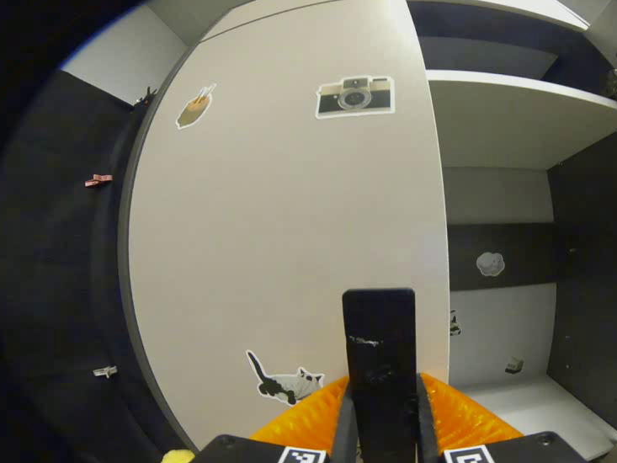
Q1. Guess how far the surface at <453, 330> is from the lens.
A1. 14.7 in

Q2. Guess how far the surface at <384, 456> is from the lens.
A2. 3.5 in

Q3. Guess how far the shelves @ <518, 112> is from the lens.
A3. 7.3 in

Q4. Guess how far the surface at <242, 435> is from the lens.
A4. 6.4 in

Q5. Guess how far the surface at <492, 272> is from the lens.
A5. 14.1 in

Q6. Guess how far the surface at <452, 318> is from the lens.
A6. 14.8 in

